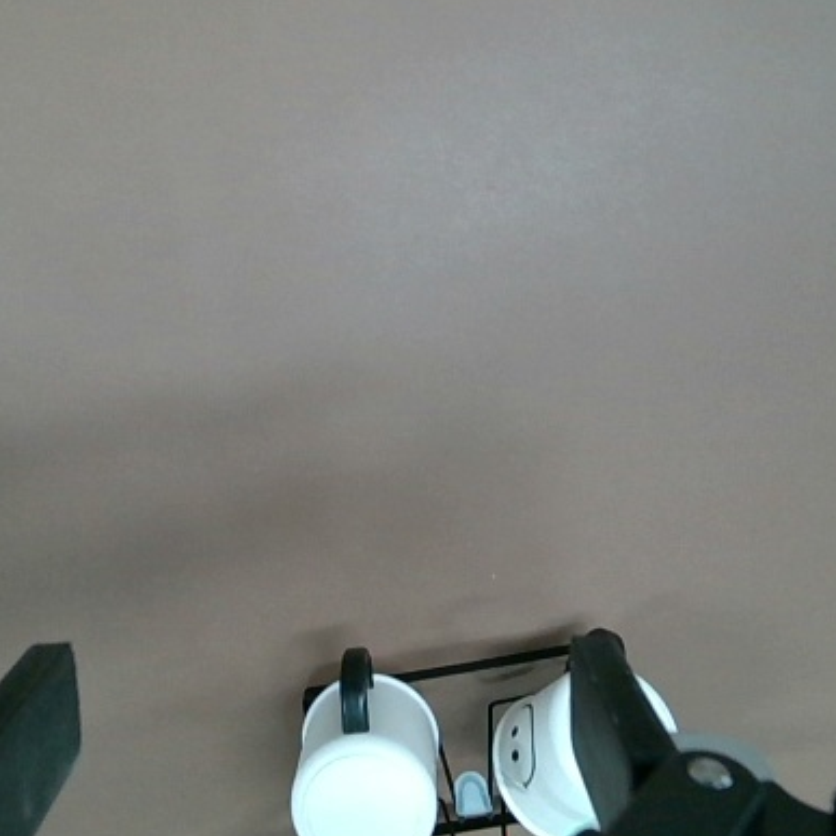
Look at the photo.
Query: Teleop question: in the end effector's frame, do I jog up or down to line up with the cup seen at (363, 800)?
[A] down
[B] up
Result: A
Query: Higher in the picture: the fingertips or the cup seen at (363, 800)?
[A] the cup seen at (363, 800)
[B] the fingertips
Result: B
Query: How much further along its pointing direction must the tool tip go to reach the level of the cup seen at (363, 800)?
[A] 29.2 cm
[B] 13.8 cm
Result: A
